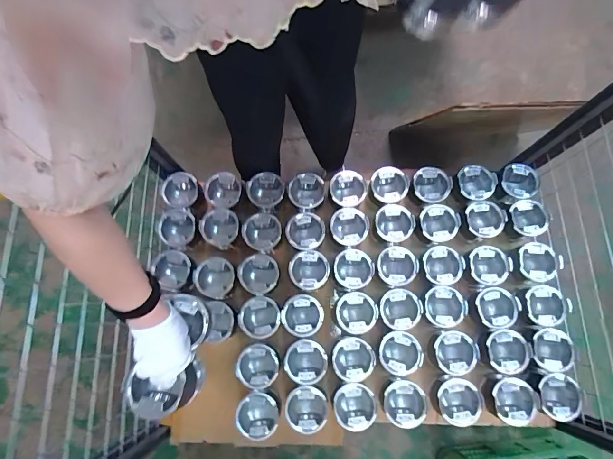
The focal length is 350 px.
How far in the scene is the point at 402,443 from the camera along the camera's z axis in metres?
1.117

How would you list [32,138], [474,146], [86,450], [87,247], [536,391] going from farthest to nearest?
[474,146]
[536,391]
[86,450]
[87,247]
[32,138]

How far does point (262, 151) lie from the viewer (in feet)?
3.069

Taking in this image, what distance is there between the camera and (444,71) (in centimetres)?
143.7

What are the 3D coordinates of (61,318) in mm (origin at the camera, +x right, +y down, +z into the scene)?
(-393, 143, 559)

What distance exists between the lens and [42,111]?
0.223 meters

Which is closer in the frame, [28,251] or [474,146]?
[28,251]

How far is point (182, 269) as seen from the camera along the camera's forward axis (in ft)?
3.106

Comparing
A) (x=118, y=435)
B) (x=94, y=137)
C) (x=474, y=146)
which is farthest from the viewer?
(x=474, y=146)

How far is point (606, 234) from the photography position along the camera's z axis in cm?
74.7

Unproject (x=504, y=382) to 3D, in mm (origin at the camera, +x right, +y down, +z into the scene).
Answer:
(460, 357, 812)

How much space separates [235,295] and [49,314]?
1.483 ft

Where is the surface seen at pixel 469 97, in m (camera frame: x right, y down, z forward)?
(0.686, -0.554, 1.464)

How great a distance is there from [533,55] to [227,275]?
156.8cm

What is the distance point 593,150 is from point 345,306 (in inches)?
26.19

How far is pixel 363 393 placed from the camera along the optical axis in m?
0.808

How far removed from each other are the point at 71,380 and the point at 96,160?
487mm

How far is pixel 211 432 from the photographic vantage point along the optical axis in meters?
0.872

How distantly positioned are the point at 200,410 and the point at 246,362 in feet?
0.635

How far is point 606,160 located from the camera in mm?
745

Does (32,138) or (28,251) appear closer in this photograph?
(32,138)

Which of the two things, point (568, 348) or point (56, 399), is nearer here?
point (56, 399)

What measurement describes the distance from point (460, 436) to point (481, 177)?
83.8 cm
